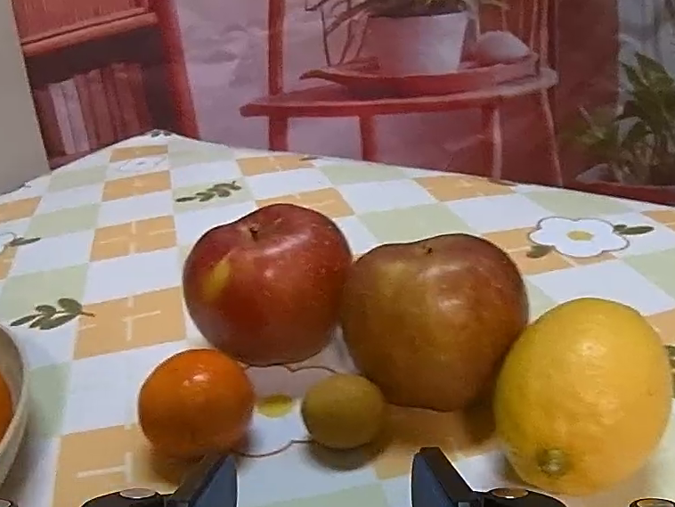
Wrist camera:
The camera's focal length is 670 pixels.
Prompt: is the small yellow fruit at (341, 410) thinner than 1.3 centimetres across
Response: no

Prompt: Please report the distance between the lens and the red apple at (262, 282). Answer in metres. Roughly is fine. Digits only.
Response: 0.24

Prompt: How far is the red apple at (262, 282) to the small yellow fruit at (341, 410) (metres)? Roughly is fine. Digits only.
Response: 0.06

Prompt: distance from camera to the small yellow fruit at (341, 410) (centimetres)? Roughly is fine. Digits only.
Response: 21

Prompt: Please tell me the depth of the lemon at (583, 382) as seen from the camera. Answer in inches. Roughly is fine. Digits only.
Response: 7

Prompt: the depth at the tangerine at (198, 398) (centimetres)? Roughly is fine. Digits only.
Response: 21

